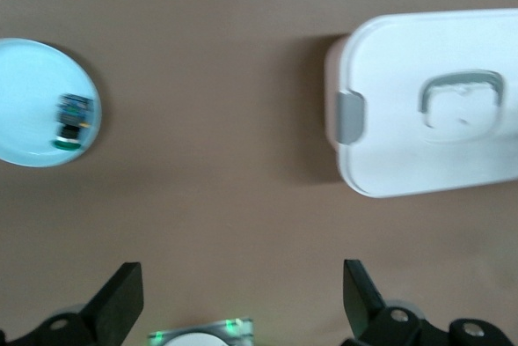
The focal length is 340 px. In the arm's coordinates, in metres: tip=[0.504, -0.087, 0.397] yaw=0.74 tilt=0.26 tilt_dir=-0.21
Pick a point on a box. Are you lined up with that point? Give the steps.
Box: at (441, 105)
Spot straight below the gripper: (220, 103)
Gap right in the image ≈ 0.287 m
Gap up in the image ≈ 0.012 m
Image right, in the arm's axes = (cos(yaw), sin(yaw)) = (cos(0.74), sin(0.74)) = (0.738, 0.674)
Image up, in the arm's axes = (-sin(yaw), cos(yaw)) = (-0.674, 0.738)
Move = gap right · image right + gap up · image up = 0.287 · (0.738, 0.674) + 0.012 · (-0.674, 0.738) = (0.204, 0.202) m
Goal = tip + move = (0.504, -0.087) + (0.204, 0.202) = (0.708, 0.115) m
Distance to move = √(0.204² + 0.202²) = 0.287 m
Lined up (within 0.02 m)? 0.287 ≥ 0.02, so no
